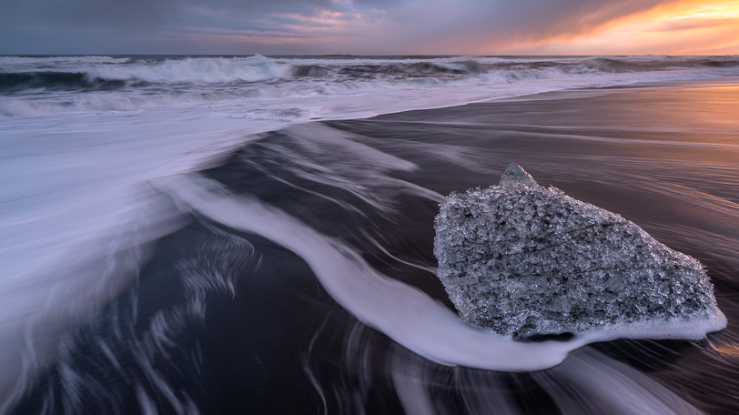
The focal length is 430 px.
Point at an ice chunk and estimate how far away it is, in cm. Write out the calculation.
Pixel: (563, 266)
Edges: (437, 235), (725, 318)
Span in pixels = √((725 − 437)² + (318 − 235)²) = 300 px
Real span ≈ 70.0 cm
Distance from the camera = focal length × real span ÷ span in pixels = 430 × 70.0 ÷ 300 = 100.3 cm
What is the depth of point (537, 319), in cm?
96.2
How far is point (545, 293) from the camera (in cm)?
97.9
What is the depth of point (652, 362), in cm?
89.3
